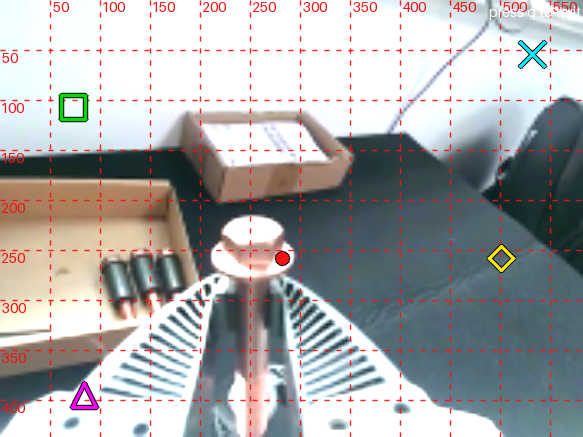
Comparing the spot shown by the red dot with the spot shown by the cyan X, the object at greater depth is the spot shown by the cyan X.
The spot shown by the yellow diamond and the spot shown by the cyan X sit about 48.7 cm from each other.
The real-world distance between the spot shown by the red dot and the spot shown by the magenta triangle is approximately 5.6 cm.
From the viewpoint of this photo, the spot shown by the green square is 40.8 cm away.
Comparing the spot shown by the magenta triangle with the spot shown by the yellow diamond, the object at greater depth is the spot shown by the yellow diamond.
